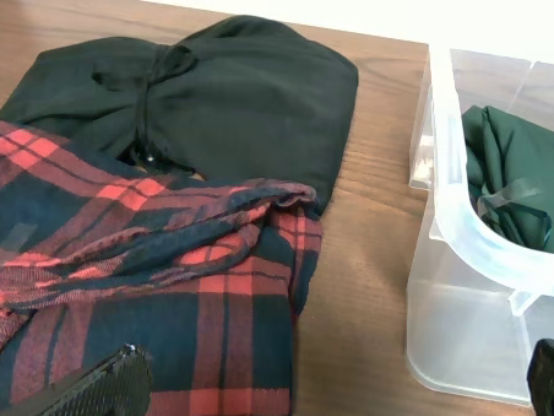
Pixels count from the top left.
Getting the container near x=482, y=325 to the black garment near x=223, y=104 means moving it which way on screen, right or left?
Left
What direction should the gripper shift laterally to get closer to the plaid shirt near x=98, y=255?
Left
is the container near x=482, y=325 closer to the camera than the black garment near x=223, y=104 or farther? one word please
Closer
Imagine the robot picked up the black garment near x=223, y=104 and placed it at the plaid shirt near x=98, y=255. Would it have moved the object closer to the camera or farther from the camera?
Closer
